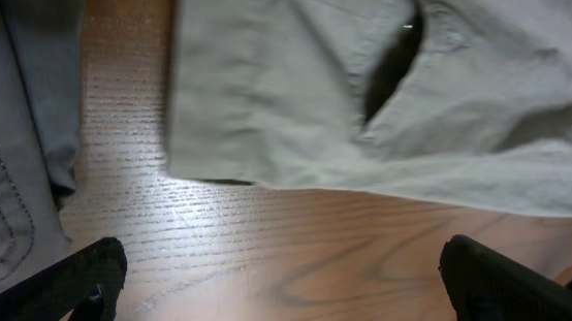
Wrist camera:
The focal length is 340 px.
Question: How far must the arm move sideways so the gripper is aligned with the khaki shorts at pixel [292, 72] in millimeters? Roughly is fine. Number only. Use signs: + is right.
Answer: 5

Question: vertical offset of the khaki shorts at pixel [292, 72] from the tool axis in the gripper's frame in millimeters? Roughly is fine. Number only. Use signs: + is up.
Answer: 20

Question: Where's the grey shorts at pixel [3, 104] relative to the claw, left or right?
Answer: left

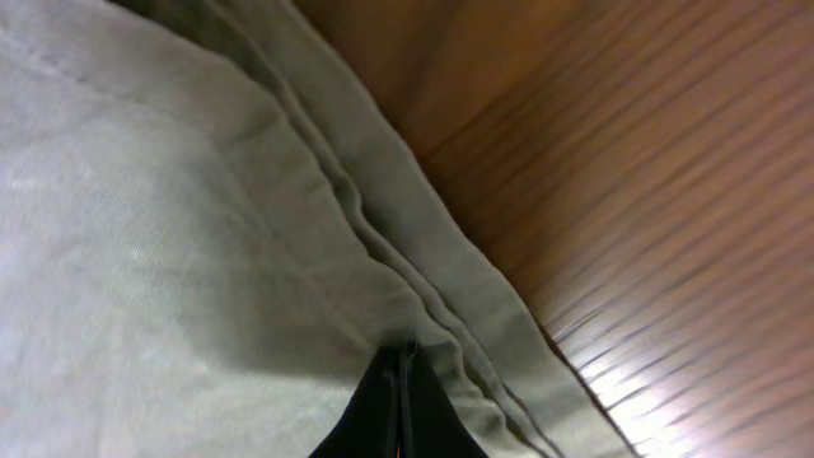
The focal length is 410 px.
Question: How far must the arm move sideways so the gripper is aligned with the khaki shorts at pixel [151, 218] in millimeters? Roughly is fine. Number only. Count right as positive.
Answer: -58

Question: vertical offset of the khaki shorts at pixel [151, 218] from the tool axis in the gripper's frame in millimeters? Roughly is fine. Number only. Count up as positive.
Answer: 34

